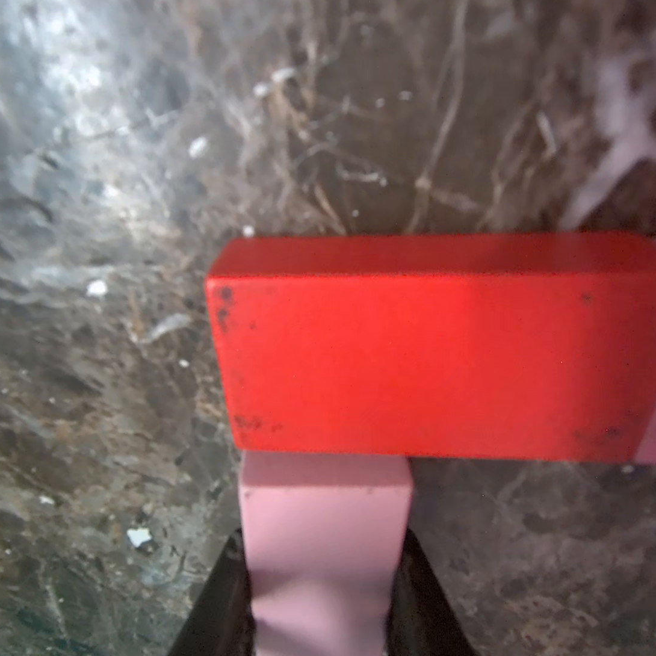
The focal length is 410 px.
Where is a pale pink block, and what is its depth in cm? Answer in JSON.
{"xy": [322, 505], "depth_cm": 6.9}
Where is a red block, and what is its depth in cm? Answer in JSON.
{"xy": [491, 346], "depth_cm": 5.4}
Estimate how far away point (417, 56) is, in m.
0.052
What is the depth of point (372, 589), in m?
0.079
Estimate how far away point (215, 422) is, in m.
0.085
